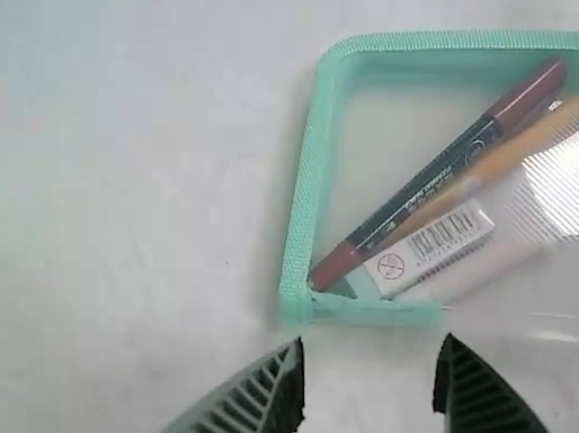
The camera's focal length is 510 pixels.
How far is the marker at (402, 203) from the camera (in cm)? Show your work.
Real size ~ 14.2 cm
Endpoints: (309, 283), (565, 66)
Size in pixels = sqrt((565 - 309)**2 + (283 - 66)**2) = 336 px
Distance from the camera = focal length * real size / size in pixels = 510 * 14.2 / 336 = 21.6 cm
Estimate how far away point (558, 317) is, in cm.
19.6
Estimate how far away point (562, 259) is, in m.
0.202
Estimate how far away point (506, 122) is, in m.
0.216
